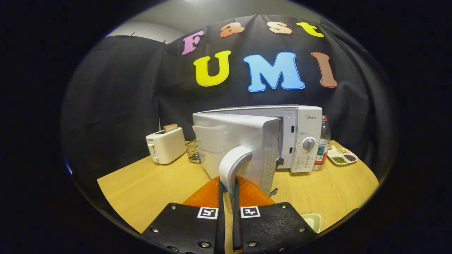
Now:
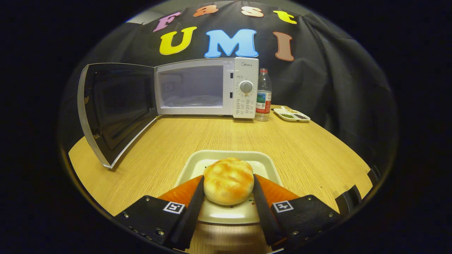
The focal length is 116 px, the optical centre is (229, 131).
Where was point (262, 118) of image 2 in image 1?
[317, 167]
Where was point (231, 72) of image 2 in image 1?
[292, 125]
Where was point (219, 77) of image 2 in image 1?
[280, 130]
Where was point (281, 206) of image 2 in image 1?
on the gripper
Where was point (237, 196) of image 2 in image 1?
out of view
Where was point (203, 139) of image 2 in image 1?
hidden
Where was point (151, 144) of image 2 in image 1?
hidden
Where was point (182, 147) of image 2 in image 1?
hidden
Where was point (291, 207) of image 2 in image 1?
on the gripper
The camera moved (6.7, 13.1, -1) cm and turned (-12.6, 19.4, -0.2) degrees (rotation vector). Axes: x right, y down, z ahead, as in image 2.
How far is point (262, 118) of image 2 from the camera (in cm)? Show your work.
In image 1: (317, 167)
Lens distortion: too large to triangulate
Estimated depth ≈ 41.5 cm
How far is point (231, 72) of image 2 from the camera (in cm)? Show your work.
In image 1: (292, 125)
Lens distortion: too large to triangulate
Estimated depth ≈ 33.5 cm
